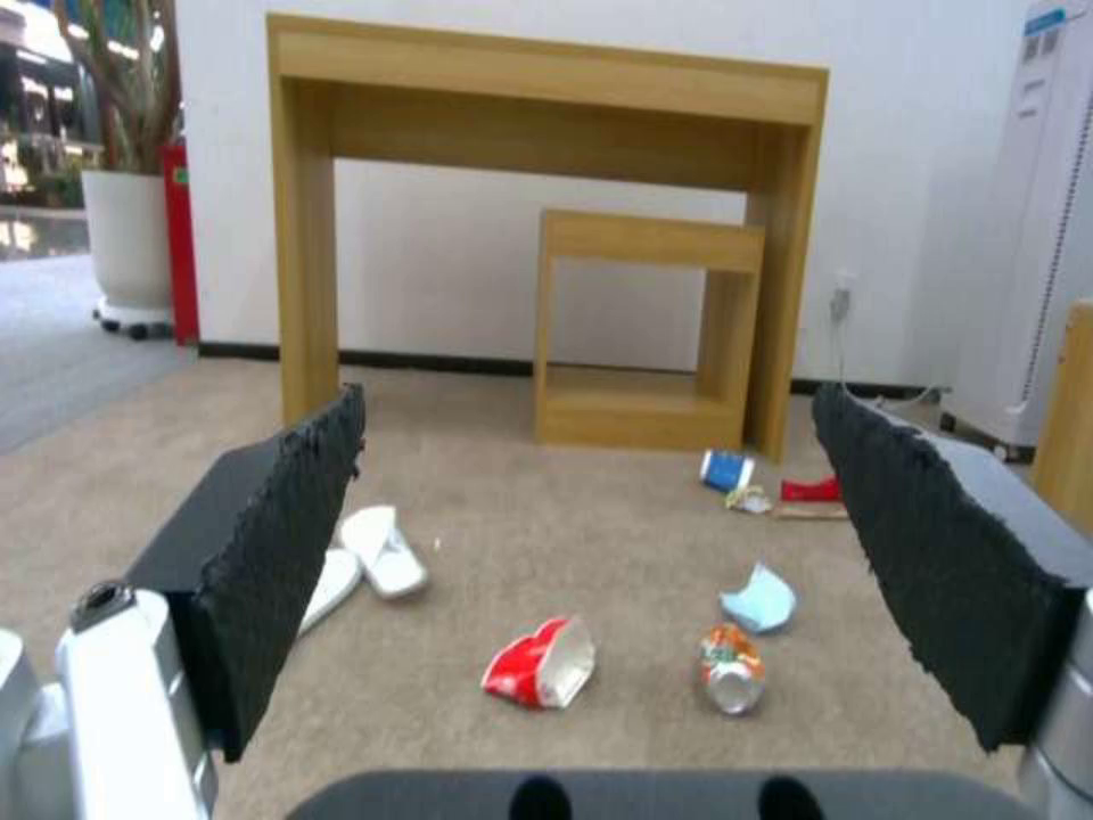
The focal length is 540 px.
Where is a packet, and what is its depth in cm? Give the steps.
Pixel: (542, 663)
Opposite edges: (502, 697), (592, 641)
Span in the image = √((592 − 502)² + (697 − 641)²) = 106 px
Actual span ≈ 13.3 cm
Depth = focal length × actual span ÷ span in the image = 540 × 13.3 ÷ 106 = 67.8 cm
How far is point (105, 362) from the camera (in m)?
1.829
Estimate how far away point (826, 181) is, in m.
1.951
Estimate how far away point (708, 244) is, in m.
1.399
